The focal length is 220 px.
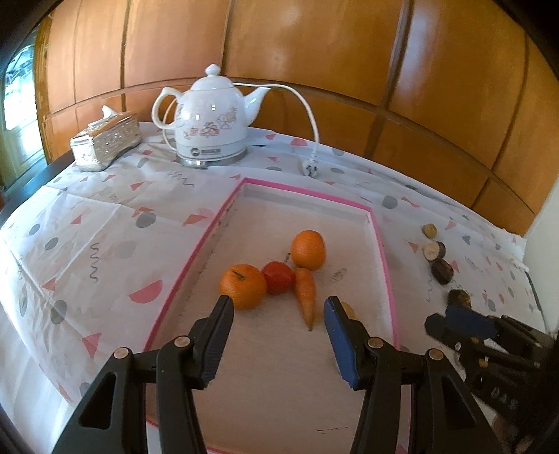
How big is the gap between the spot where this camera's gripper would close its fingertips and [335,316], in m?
0.044

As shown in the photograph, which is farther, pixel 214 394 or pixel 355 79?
pixel 355 79

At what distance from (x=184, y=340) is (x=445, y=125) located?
0.599 m

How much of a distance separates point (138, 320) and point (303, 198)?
0.818 ft

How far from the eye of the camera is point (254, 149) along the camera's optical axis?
442 millimetres

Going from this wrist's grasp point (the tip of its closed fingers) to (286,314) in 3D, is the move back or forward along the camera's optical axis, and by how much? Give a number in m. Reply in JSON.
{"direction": "forward", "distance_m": 0.053}

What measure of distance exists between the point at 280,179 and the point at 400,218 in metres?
0.228

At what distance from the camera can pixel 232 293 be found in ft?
0.525

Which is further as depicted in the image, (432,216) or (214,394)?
(432,216)

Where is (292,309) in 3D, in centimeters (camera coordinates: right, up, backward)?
(1.3, -6.0, -18.7)

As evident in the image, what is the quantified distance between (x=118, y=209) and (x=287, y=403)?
12.67 inches

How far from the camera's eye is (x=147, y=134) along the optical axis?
45.7 centimetres

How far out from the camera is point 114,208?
25.3cm

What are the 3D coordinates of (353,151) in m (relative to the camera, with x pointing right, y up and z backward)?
(0.180, 0.219, -0.458)

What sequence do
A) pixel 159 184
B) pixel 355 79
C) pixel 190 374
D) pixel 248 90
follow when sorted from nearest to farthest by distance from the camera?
pixel 190 374
pixel 159 184
pixel 355 79
pixel 248 90

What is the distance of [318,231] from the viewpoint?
270 millimetres

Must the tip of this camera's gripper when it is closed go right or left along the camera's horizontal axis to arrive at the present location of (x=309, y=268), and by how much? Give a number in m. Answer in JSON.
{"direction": "right", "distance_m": 0.030}

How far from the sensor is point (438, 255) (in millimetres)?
263

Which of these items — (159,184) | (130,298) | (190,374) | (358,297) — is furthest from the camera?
(159,184)

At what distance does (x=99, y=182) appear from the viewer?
1.007 feet

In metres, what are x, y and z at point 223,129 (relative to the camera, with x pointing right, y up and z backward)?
(-0.095, 0.197, -0.326)

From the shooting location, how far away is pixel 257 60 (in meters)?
0.350

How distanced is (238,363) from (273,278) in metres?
0.078

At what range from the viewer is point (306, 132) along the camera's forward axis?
453mm

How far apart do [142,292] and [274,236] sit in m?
0.160

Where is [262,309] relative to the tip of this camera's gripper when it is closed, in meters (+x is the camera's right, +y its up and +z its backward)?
(-0.013, -0.024, -0.053)

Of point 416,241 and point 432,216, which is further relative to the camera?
point 432,216
